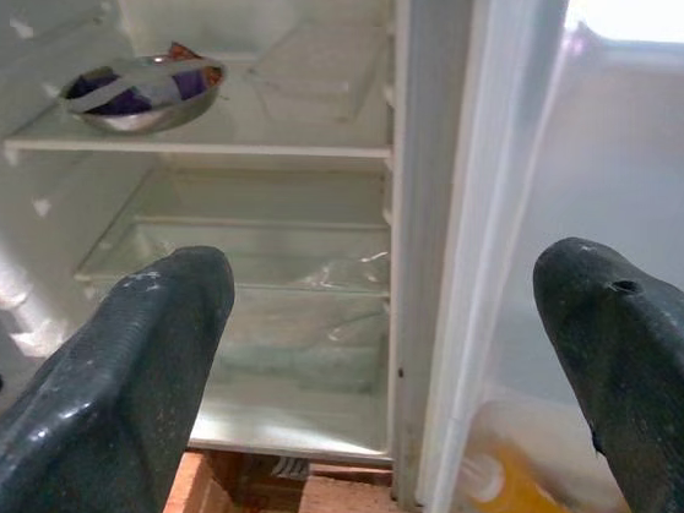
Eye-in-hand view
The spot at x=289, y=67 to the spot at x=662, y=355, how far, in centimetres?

Around 45.6 centimetres

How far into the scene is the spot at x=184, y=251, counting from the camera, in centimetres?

Around 9.4 centimetres

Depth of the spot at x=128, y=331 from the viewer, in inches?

Around 2.6 inches

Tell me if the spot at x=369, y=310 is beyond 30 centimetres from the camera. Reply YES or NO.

YES

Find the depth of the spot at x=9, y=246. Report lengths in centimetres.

Around 47.1 centimetres

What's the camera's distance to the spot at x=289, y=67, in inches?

Around 18.4 inches

